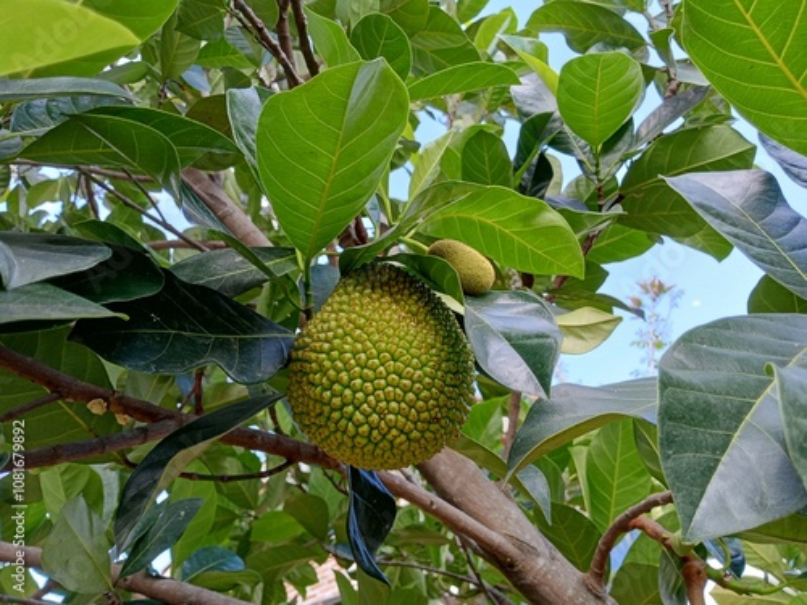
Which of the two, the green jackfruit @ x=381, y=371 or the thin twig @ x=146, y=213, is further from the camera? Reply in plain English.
As for the green jackfruit @ x=381, y=371 and the thin twig @ x=146, y=213, the farther away is the thin twig.

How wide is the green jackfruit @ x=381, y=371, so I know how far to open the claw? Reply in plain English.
The real-world width of the green jackfruit @ x=381, y=371 is close to 145 mm.

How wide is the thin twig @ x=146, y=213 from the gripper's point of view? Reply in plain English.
Side to side, the width of the thin twig @ x=146, y=213 is about 5 mm.

